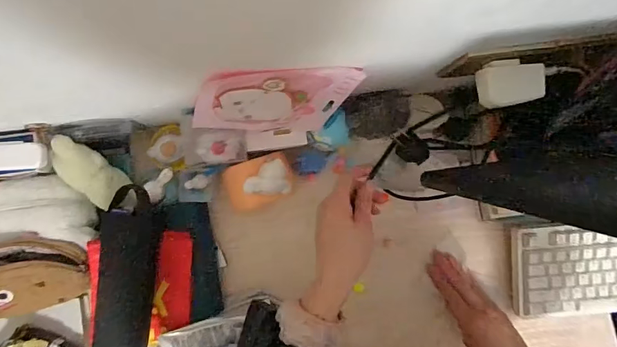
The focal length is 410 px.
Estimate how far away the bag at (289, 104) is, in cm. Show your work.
Edges: (196, 98), (347, 98)
Real span ~ 17.2 cm
Span in the image = 347 - 196 = 151 px
Distance from the camera = focal length * real span / span in the image = 410 * 17.2 / 151 = 46.7 cm
